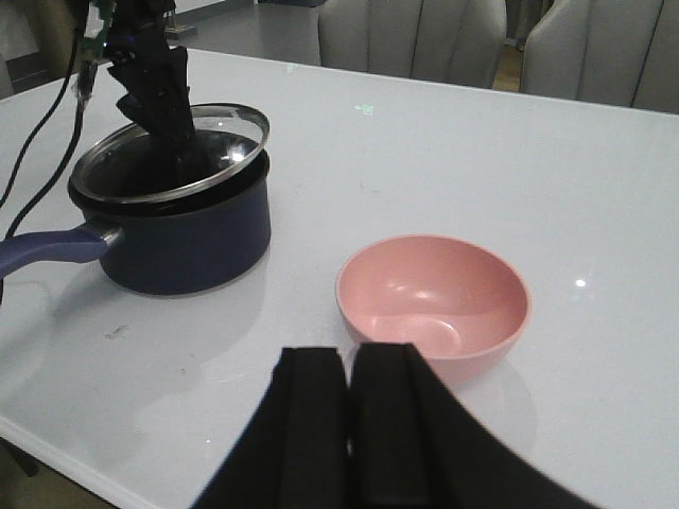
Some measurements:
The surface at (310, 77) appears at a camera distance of 948 millimeters.
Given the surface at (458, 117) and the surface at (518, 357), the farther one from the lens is the surface at (458, 117).
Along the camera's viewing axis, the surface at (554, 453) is 327 millimeters out.
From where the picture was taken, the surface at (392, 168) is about 652 millimeters away.
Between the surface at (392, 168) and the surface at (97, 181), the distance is 344 millimeters.
